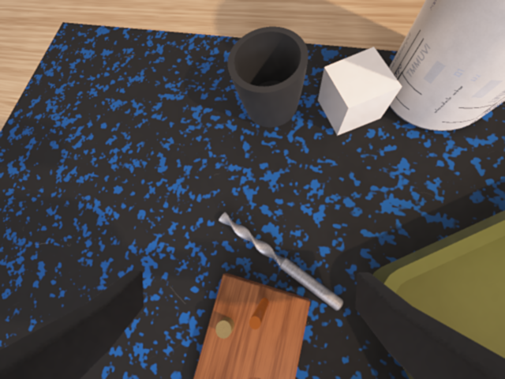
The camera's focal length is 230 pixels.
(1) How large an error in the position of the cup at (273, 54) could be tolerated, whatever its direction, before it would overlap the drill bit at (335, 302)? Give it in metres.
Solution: ~0.069 m
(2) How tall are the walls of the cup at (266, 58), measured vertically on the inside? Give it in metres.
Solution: ~0.038 m
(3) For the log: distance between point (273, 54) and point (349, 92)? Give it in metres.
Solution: ~0.058 m
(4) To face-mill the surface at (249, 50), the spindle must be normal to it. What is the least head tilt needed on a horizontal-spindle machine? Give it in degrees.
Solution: ~4°
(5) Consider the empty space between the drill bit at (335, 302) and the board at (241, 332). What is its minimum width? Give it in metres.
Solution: ~0.004 m
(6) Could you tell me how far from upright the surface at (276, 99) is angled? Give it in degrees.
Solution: ~4°
